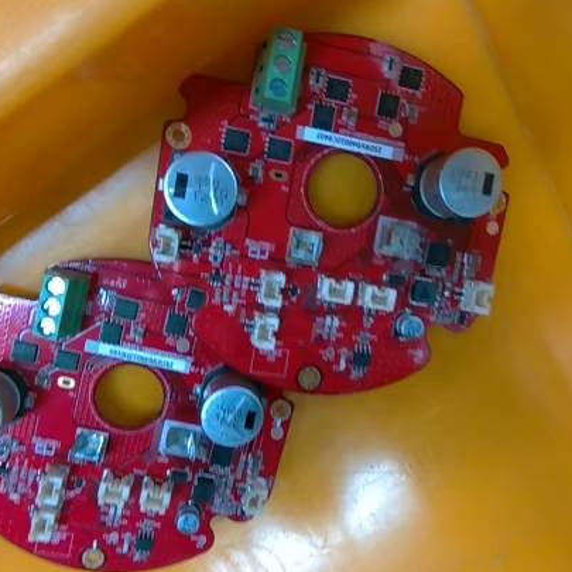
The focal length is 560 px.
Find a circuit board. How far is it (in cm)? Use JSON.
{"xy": [55, 478], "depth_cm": 15.2}
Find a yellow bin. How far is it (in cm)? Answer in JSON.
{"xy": [548, 449], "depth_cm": 19.2}
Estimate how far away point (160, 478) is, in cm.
15.9
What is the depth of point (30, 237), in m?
0.142
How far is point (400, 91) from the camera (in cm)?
14.0
